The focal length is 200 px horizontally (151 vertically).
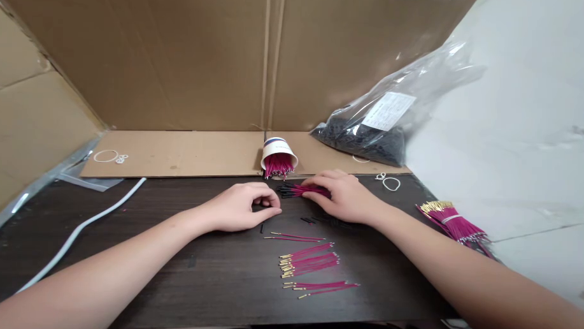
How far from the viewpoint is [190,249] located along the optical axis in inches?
10.81

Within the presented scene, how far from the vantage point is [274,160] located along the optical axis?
0.434 m

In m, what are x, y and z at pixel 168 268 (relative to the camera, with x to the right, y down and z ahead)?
(-0.177, 0.196, 0.248)

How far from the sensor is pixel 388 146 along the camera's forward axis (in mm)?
473

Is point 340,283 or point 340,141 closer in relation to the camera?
point 340,283

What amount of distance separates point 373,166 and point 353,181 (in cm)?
18.0

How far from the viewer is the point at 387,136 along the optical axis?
461 millimetres

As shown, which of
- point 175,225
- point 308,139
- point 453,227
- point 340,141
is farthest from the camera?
point 308,139

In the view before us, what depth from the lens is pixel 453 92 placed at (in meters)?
0.418

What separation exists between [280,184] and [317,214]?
0.105m

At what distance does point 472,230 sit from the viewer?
0.347 m

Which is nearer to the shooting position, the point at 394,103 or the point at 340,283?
the point at 340,283

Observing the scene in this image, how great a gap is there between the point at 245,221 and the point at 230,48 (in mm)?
391

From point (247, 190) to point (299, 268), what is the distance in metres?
0.171

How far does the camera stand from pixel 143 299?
0.693 feet

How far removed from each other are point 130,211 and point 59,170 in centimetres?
22.3

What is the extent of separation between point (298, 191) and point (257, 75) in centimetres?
31.3

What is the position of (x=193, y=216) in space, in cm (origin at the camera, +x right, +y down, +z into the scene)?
(-13.9, 9.7, 26.3)

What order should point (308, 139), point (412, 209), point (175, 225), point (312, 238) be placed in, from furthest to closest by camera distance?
point (308, 139), point (412, 209), point (312, 238), point (175, 225)

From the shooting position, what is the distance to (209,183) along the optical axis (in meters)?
0.393

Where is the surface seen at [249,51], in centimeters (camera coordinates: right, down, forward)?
(-7.8, -26.0, 39.6)

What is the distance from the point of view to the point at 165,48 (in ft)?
1.196

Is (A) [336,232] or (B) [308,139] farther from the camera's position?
(B) [308,139]
